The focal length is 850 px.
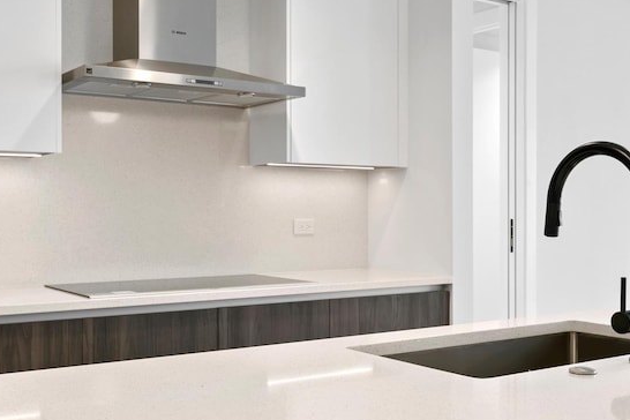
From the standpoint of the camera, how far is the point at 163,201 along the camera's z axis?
3.56m

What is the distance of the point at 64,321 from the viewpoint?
2.71 metres

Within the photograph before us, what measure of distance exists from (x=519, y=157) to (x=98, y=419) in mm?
4007

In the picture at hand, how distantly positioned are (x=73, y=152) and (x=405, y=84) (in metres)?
1.52

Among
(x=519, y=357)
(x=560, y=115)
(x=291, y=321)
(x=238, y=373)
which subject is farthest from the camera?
(x=560, y=115)

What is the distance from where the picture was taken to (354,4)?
3.74 metres

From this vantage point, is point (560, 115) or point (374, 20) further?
point (560, 115)

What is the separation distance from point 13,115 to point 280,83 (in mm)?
1057

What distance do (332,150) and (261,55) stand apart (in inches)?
20.6

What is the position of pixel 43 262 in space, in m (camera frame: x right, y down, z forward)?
(-1.04, 0.20, 3.28)

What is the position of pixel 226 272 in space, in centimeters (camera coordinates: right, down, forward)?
(-39, 27, 372)

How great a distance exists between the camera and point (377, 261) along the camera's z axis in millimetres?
4121

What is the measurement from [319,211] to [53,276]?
4.18 ft

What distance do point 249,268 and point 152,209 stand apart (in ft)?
1.75

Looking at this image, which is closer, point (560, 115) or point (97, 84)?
point (97, 84)

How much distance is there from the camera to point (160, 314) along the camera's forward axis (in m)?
2.90

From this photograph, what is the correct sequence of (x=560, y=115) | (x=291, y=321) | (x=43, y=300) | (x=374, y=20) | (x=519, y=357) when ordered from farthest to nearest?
(x=560, y=115) > (x=374, y=20) > (x=291, y=321) > (x=43, y=300) > (x=519, y=357)

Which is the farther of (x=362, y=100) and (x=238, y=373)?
(x=362, y=100)

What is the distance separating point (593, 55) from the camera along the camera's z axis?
5.21 meters

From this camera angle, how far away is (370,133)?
12.4 ft

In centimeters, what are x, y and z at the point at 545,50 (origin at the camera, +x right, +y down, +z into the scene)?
(135, -94, 494)

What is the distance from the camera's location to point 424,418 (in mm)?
1125

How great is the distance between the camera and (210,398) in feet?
4.11
